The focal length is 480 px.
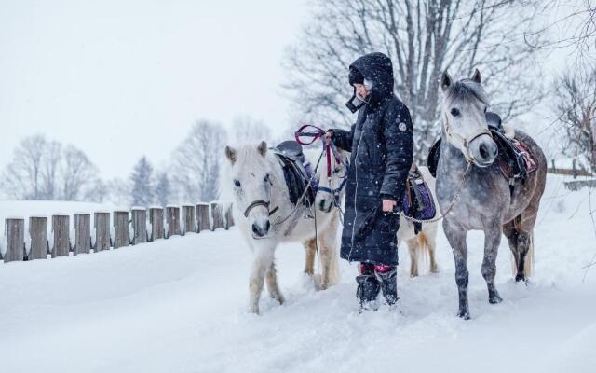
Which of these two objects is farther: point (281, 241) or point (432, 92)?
point (432, 92)

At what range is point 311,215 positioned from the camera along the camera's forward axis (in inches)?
205

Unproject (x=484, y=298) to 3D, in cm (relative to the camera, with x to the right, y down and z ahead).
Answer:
(170, 102, 433)

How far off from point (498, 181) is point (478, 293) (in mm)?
1171

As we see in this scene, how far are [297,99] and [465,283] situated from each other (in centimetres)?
1492

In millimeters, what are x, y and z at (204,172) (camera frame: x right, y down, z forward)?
(-9561, -1379, 48688)

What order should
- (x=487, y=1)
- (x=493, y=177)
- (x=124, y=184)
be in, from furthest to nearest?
(x=124, y=184) > (x=487, y=1) > (x=493, y=177)

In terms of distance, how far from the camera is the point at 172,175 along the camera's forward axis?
5281 cm

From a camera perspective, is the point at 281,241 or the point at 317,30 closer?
the point at 281,241

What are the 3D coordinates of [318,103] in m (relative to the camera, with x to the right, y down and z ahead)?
(0.74, -3.05, 17.62)

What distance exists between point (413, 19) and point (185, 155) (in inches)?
1447

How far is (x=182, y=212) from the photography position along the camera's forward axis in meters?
9.77

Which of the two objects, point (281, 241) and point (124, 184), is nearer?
point (281, 241)

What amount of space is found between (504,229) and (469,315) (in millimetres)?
2042

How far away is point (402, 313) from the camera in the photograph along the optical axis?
4.08 m

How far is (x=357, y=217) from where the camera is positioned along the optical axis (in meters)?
4.19

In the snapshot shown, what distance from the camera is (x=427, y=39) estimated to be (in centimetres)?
1620

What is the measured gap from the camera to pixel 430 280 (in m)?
5.82

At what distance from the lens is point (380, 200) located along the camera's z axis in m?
4.12

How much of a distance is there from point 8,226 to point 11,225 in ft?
0.12

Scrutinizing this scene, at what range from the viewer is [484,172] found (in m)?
3.98

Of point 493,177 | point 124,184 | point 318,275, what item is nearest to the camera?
point 493,177

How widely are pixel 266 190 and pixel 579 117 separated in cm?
268
